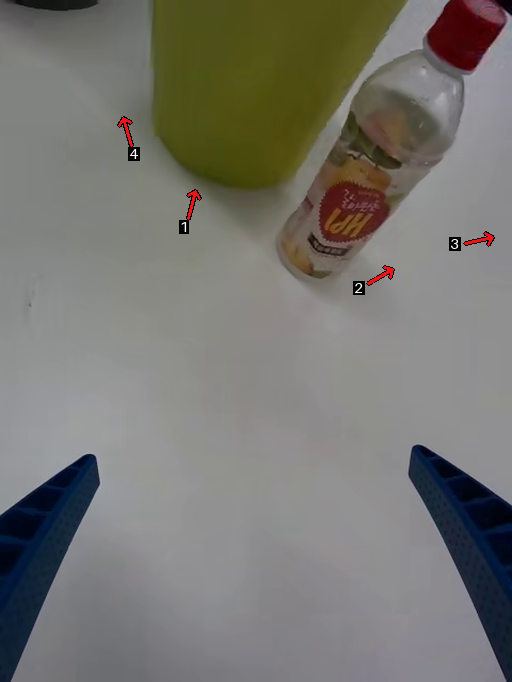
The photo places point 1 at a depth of 14.7 inches.
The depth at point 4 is 15.2 inches.
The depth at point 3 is 18.3 inches.
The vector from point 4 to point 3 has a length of 16.0 inches.
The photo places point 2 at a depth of 15.8 inches.
